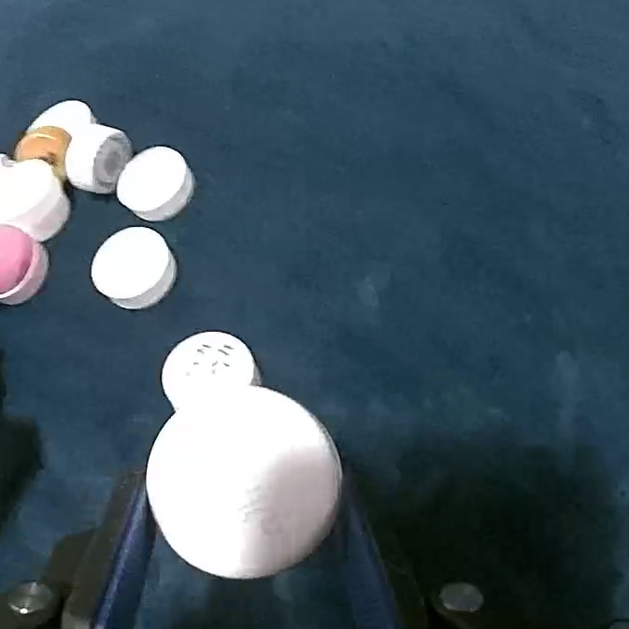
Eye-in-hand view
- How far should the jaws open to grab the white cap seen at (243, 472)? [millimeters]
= 37
